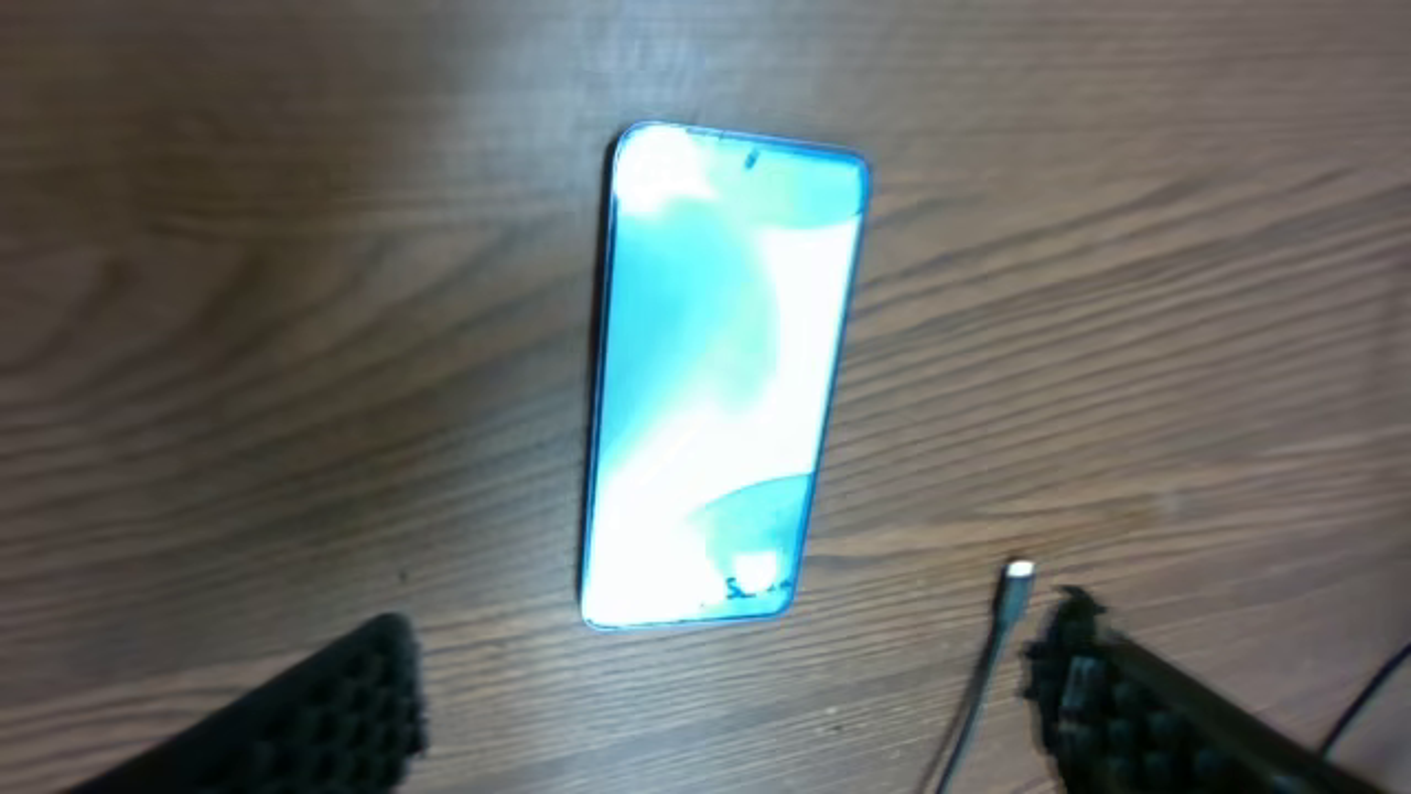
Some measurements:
the phone, width
Use centimeters. Round it. 7 centimetres wide.
How long is the phone physically? Use centimeters. Round it. Maybe 15 centimetres.
